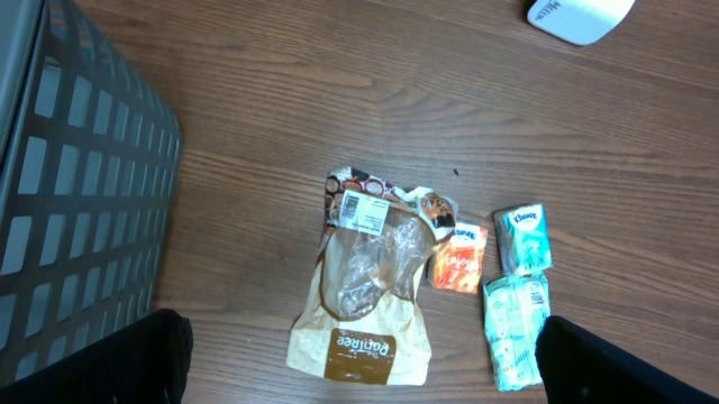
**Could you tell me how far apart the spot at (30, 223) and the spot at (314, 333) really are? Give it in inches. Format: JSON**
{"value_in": 10.5}

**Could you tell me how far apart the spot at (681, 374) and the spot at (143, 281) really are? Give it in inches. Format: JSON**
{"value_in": 24.4}

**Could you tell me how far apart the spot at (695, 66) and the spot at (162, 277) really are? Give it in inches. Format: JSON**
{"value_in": 26.8}

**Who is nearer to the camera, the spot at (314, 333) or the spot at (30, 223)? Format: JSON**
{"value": "spot at (30, 223)"}

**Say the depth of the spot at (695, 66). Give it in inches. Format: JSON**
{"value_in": 17.7}

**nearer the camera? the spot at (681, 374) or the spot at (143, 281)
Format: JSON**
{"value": "spot at (143, 281)"}

